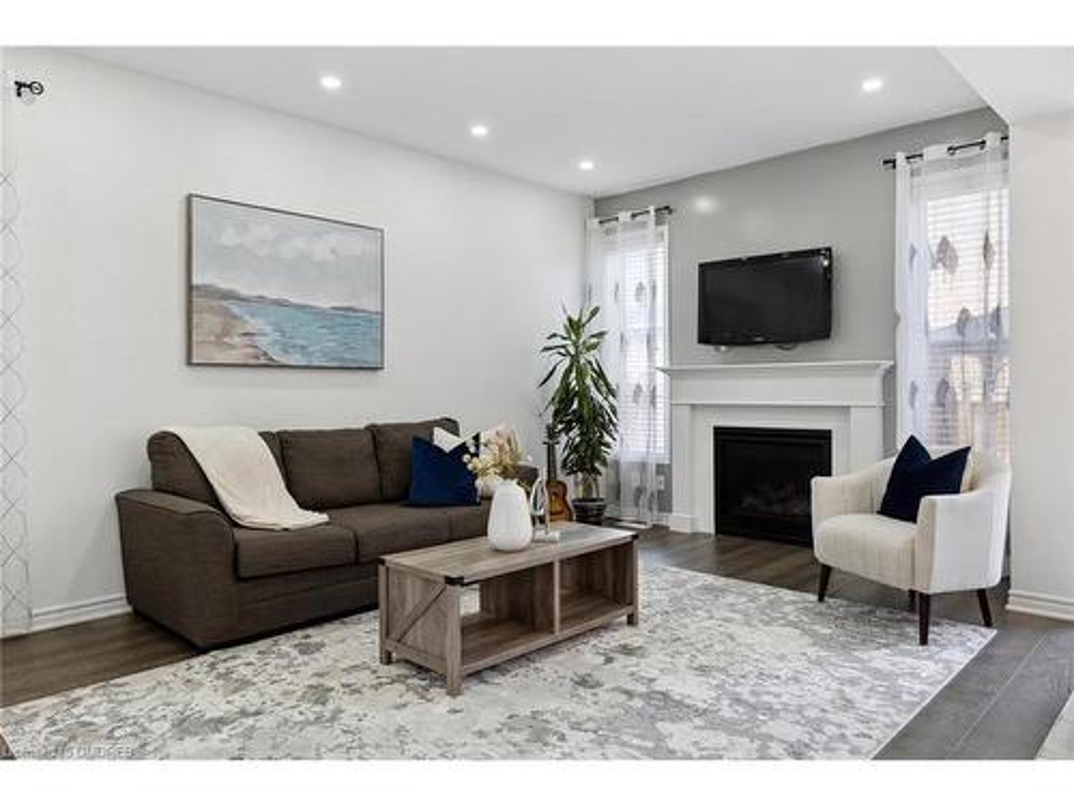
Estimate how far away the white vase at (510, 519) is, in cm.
306.1
